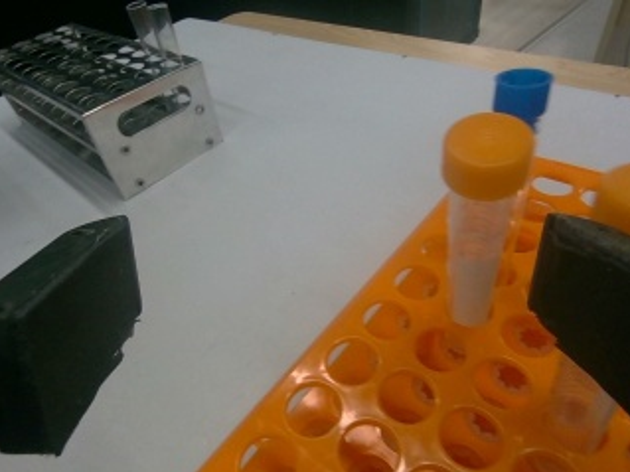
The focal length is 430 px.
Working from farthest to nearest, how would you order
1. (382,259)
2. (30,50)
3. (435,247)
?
(30,50), (382,259), (435,247)

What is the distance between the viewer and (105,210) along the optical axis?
1.065 ft

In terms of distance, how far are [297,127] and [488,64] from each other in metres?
0.24

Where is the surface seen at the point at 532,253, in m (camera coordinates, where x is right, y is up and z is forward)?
(0.091, -0.007, 0.181)

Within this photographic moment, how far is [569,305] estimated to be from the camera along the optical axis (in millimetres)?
79

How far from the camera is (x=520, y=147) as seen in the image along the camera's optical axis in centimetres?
10.0

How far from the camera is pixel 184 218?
0.31m

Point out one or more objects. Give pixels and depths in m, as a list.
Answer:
- orange-capped tube [482,216]: 0.112 m

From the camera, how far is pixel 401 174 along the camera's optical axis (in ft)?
1.02

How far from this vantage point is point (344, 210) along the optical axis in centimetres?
29.1

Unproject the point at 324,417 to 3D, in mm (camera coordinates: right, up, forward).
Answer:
(3, -61, 144)

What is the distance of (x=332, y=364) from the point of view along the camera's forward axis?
0.514ft

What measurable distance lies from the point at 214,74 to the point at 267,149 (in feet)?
0.62

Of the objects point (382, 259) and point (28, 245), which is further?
point (28, 245)

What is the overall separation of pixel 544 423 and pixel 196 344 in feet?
0.54

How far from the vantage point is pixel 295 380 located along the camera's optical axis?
15.2 centimetres

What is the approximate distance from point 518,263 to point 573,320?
0.11 meters

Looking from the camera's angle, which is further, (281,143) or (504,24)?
(504,24)
